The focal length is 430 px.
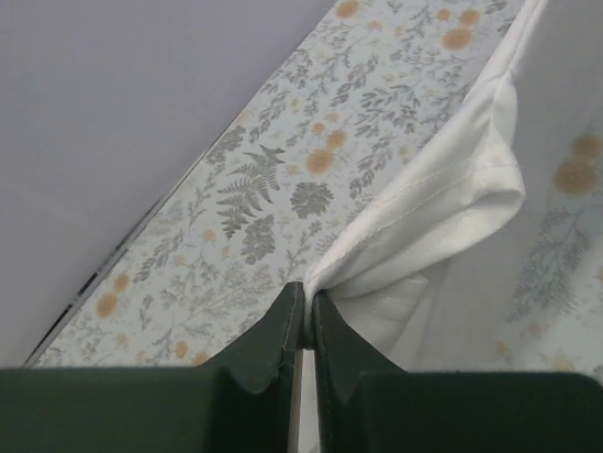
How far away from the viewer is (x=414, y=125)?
1.909ft

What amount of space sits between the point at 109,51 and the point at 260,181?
0.832 ft

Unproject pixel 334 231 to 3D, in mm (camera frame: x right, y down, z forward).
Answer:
(43, 7, 561)

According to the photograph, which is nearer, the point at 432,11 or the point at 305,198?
the point at 305,198

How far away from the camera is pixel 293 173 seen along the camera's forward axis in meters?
0.624

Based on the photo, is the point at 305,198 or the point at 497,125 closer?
the point at 497,125

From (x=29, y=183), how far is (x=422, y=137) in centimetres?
50.8

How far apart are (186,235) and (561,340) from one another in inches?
19.76

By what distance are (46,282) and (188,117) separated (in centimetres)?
32.3

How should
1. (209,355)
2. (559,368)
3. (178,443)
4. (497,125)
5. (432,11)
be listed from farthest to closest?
(432,11), (209,355), (559,368), (497,125), (178,443)

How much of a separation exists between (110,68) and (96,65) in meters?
0.018

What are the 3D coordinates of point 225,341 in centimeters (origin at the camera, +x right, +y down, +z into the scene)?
(-9.8, 14.9, 55.4)

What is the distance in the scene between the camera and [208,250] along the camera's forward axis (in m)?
0.625

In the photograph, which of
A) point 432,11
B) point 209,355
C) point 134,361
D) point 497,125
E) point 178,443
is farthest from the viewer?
point 432,11

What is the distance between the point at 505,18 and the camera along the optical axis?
59.9 cm

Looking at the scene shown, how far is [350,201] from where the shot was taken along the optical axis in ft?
1.871

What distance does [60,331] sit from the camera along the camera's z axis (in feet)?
2.194

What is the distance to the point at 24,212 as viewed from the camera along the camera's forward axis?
56.3 cm

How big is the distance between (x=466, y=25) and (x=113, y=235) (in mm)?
614

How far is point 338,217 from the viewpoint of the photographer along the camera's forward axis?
56.7cm

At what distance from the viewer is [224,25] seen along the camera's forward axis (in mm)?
637

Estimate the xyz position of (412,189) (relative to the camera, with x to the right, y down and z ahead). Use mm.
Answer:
(41, -13, 158)
